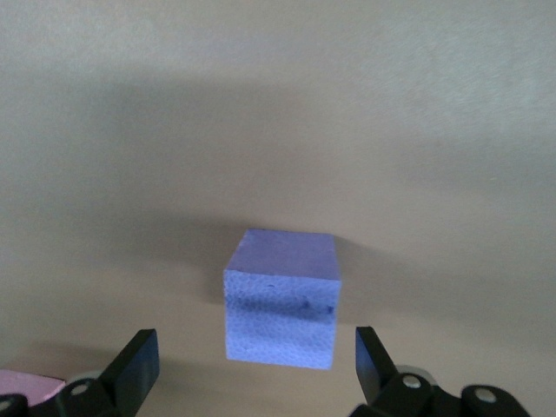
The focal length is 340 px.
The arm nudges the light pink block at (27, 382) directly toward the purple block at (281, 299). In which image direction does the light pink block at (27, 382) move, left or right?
Right
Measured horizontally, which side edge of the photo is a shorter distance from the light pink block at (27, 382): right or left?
Left
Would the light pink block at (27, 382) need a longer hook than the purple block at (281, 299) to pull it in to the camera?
Yes
